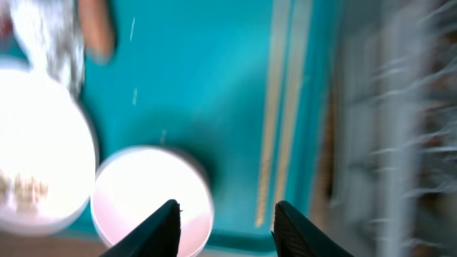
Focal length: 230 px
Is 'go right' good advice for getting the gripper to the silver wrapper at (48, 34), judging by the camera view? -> No.
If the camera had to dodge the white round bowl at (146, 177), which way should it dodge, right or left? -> Right.
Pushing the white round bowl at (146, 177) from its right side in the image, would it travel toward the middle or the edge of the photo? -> The edge.
